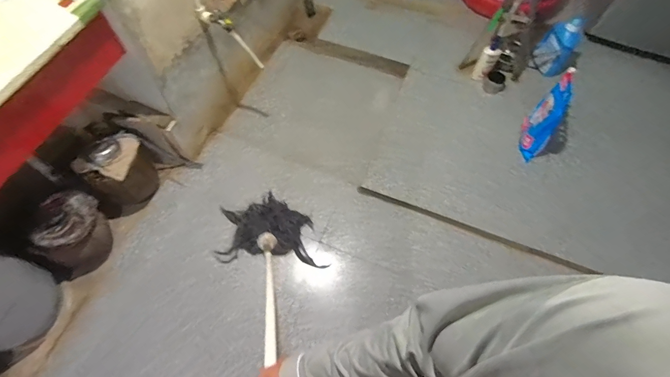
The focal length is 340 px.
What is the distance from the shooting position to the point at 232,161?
65.64 inches

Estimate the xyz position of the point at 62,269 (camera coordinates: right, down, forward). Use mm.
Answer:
(-1075, 321, 1336)

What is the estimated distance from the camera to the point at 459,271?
148.7 cm

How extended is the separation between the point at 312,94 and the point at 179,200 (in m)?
0.920

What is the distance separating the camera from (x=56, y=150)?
1.358 meters

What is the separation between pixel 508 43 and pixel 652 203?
3.636ft

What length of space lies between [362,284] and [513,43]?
1.605 metres

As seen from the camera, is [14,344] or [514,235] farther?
[514,235]

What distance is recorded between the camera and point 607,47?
2190 mm

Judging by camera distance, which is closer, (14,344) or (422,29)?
(14,344)

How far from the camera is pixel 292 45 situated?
7.048 ft

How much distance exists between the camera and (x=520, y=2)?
5.421 feet

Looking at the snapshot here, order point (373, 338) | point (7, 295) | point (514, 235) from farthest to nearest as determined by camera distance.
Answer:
point (514, 235)
point (7, 295)
point (373, 338)

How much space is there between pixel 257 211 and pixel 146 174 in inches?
21.62

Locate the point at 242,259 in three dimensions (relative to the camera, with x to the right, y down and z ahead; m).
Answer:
(-0.400, 0.307, 1.466)

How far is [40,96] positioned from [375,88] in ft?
5.006

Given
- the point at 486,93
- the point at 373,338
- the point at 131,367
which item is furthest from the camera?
the point at 486,93

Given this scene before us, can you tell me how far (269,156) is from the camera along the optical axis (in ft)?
5.513

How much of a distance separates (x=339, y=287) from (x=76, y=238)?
1.028 meters

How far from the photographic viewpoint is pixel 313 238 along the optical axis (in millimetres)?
1528

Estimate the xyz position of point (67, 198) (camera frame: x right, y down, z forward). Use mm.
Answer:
(-1023, 39, 1303)

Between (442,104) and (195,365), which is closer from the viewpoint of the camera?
(195,365)

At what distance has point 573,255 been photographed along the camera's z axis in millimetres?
1632
